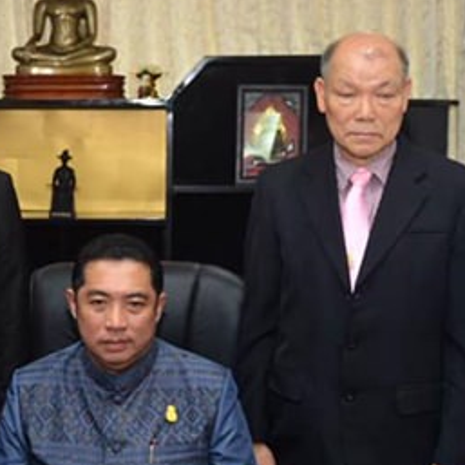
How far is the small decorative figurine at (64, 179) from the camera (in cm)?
397.5
